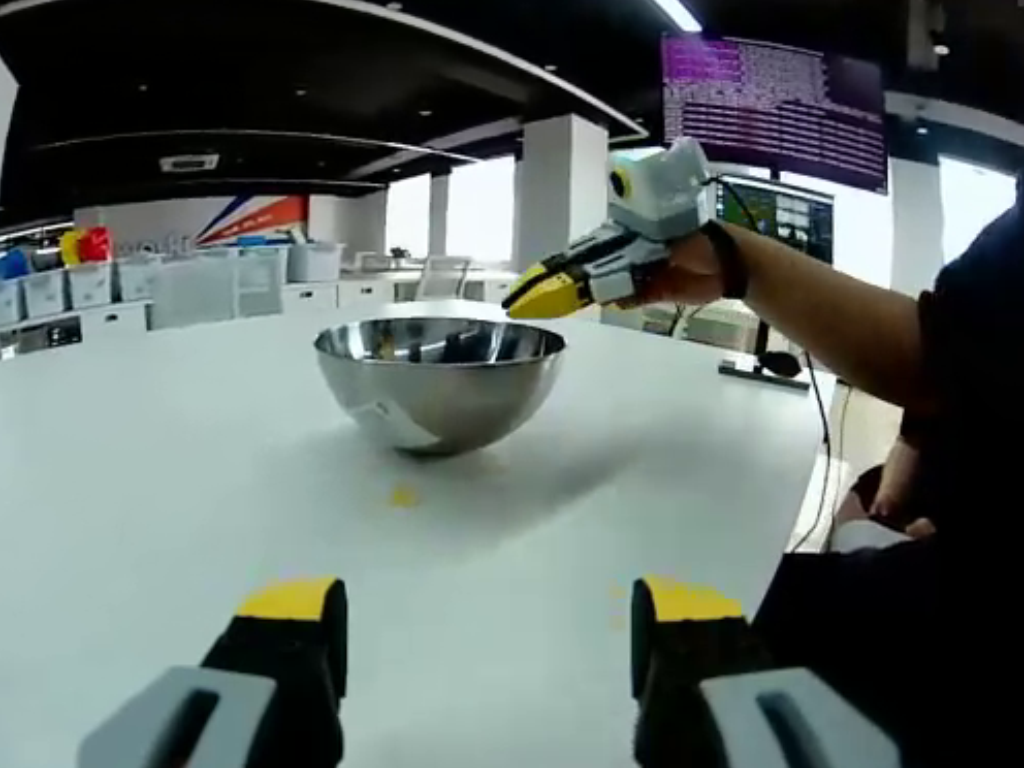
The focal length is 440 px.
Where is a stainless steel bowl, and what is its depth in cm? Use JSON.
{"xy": [432, 387], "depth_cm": 26.4}
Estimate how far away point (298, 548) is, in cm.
21.4
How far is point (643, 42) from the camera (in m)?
2.614
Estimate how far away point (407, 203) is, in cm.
594.4
